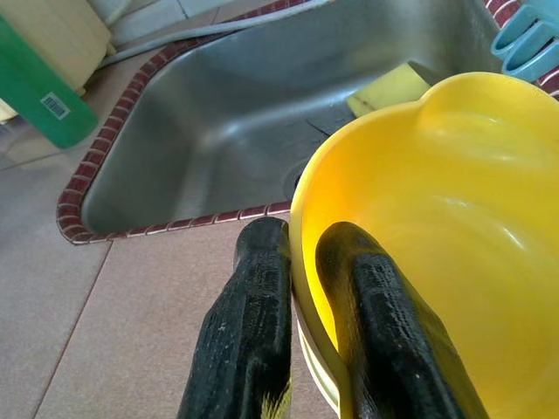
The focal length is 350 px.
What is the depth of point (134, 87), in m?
0.458
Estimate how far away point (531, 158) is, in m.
0.130
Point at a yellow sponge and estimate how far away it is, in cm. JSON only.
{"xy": [400, 86], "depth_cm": 44.7}
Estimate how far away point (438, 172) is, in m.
0.144
